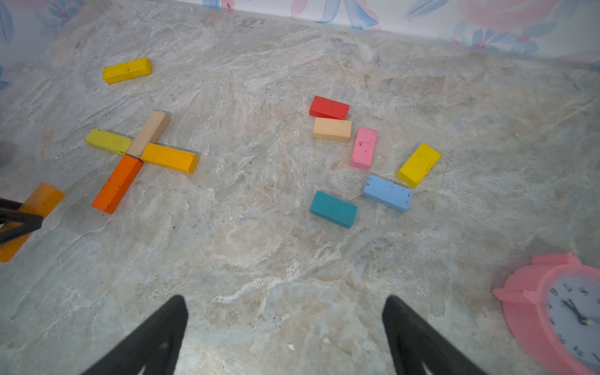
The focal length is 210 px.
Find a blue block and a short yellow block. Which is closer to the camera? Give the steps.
Blue block: pixel (328, 207), depth: about 29.4 cm
Short yellow block: pixel (159, 155), depth: about 34.3 cm
Compare the depths: 29.4 < 34.3
Closer: blue block
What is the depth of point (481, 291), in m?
0.257
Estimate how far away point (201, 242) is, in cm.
30.3
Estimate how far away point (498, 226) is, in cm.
28.2
